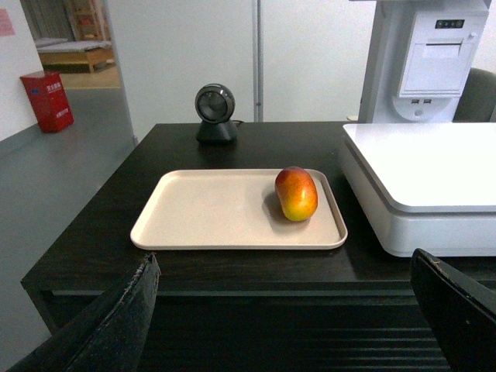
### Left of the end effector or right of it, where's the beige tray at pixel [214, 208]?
The beige tray at pixel [214, 208]? left.

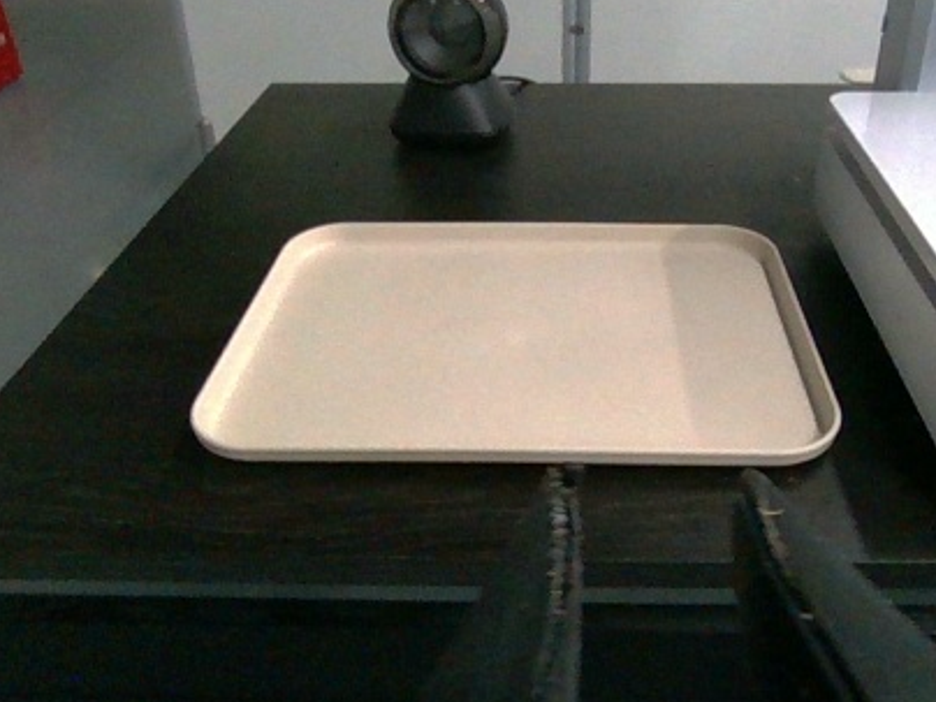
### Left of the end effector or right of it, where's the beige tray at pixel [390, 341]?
The beige tray at pixel [390, 341]? left.

